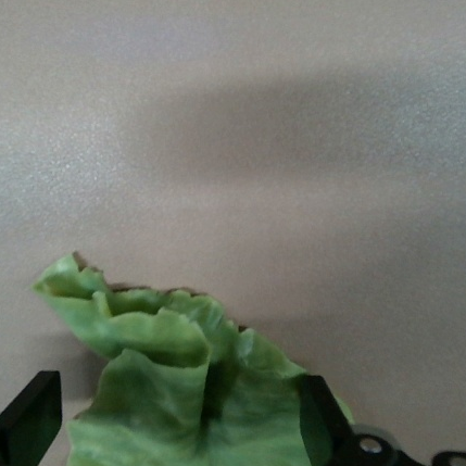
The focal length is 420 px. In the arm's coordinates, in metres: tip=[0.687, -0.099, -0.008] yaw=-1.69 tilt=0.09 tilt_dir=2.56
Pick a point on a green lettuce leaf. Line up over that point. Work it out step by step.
Green lettuce leaf: at (193, 412)
Spot straight below the gripper: (181, 396)
Offset right in the image ≈ 0.005 m
Offset up in the image ≈ 0.005 m (measured parallel to the ground, though from here the point appears below the landing spot)
Image right, in the arm's axes = (cos(yaw), sin(yaw)) = (cos(-1.69), sin(-1.69)) = (-0.119, -0.993)
Image up, in the arm's axes = (-sin(yaw), cos(yaw)) = (0.993, -0.119)
Move = offset right * image right + offset up * image up = 0.005 * (-0.119, -0.993) + 0.005 * (0.993, -0.119) = (0.004, -0.006) m
New position = tip + move = (0.687, -0.099) + (0.004, -0.006) = (0.691, -0.105) m
Length of the move = sqrt(0.004^2 + (-0.006)^2) = 0.007 m
Lined up before the move (within 0.02 m)? 0.007 < 0.02, so yes
